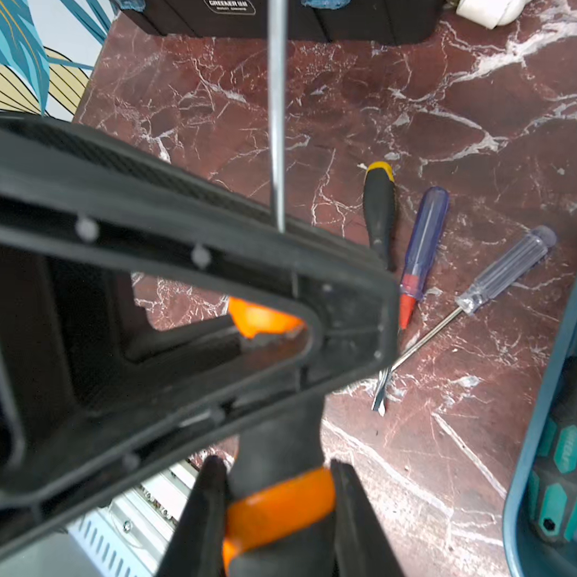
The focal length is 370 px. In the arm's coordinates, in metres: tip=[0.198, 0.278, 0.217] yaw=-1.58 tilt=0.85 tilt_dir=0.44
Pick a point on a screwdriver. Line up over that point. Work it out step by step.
Screwdriver: pixel (275, 502)
Spot straight below the gripper: (409, 419)
Offset right in the image ≈ 0.008 m (as if seen from straight overhead; perspective puts the point's pixel left of the landing spot)
Offset up in the image ≈ 0.001 m
Image right, in the arm's axes = (cos(yaw), sin(yaw)) = (cos(-1.58), sin(-1.58)) = (-0.009, -1.000)
Image up, in the arm's axes = (-sin(yaw), cos(yaw)) = (1.000, -0.009)
Move = offset right * image right + offset up * image up = 0.008 * (-0.009, -1.000) + 0.001 * (1.000, -0.009) = (0.001, -0.008) m
New position = tip + move = (0.198, 0.278) + (0.001, -0.008) = (0.199, 0.270) m
Distance to move = sqrt(0.001^2 + (-0.008)^2) = 0.008 m
Lined up before moving (within 0.02 m)? 0.008 < 0.02, so yes
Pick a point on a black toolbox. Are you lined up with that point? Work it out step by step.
Black toolbox: pixel (367, 5)
Spot straight below the gripper: (409, 419)
Offset right in the image ≈ 0.001 m
Offset up in the image ≈ 0.295 m
Image right, in the arm's axes = (cos(yaw), sin(yaw)) = (cos(-1.58), sin(-1.58)) = (-0.009, -1.000)
Image up, in the arm's axes = (-sin(yaw), cos(yaw)) = (1.000, -0.009)
Move = offset right * image right + offset up * image up = 0.001 * (-0.009, -1.000) + 0.295 * (1.000, -0.009) = (0.295, -0.004) m
New position = tip + move = (0.198, 0.278) + (0.295, -0.004) = (0.493, 0.274) m
Distance to move = sqrt(0.295^2 + (-0.004)^2) = 0.295 m
Lined up (within 0.02 m)? 0.295 >= 0.02, so no
